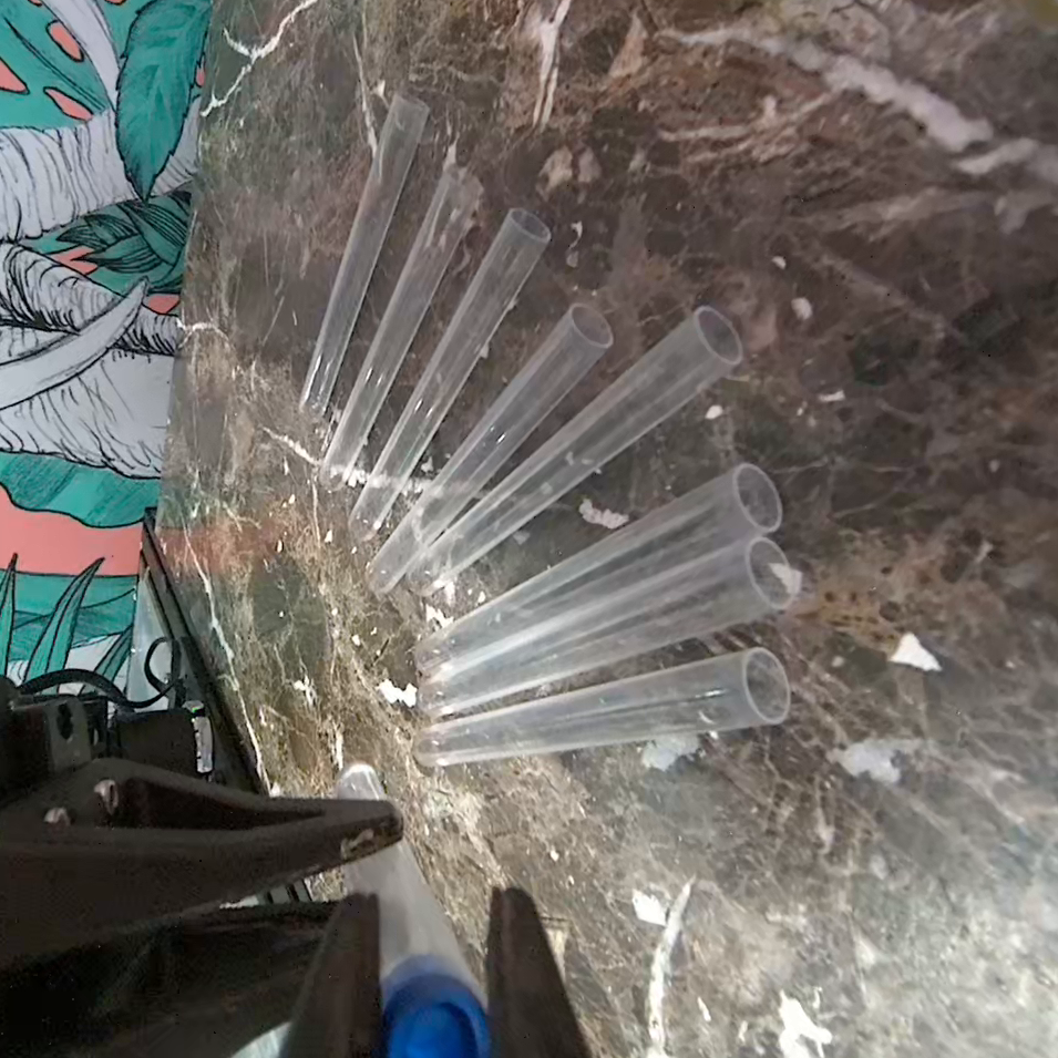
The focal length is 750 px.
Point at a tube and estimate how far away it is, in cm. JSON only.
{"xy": [406, 112], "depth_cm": 30.3}
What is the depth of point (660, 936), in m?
0.191
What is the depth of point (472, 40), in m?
0.277
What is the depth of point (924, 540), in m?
0.141
